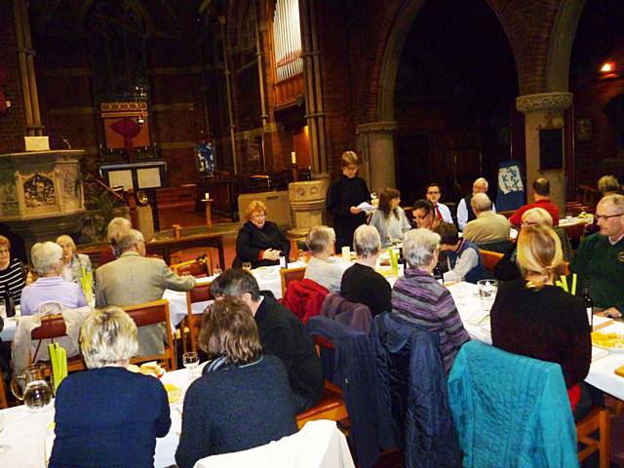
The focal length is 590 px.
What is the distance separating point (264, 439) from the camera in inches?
82.4

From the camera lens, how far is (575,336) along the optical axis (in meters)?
2.48

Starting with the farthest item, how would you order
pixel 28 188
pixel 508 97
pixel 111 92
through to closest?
1. pixel 111 92
2. pixel 508 97
3. pixel 28 188

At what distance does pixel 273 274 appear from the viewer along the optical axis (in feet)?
18.1

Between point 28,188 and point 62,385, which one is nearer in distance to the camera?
point 62,385

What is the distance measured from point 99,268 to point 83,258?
107cm

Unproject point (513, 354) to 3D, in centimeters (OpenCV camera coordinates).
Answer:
(82, 49, 239)

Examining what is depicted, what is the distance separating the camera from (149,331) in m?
4.16

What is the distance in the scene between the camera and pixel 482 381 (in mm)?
2486

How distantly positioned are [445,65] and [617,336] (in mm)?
11446

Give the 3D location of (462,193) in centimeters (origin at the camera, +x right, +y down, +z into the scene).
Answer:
(354, -95, 1384)

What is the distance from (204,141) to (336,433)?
715 inches

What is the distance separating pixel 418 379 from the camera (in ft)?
8.96

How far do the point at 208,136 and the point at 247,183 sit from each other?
306 inches

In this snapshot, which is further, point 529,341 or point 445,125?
point 445,125

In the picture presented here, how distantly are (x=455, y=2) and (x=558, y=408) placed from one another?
10969mm

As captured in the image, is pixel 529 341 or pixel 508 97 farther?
pixel 508 97

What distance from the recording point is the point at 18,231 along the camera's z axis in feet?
26.7

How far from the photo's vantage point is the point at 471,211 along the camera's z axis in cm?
762

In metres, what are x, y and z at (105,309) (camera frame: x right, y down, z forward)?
(-0.83, 0.30, 2.37)

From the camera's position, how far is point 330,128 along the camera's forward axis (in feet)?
38.9

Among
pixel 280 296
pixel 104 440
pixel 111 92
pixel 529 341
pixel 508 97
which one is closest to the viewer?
pixel 104 440

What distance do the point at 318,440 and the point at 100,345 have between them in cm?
93
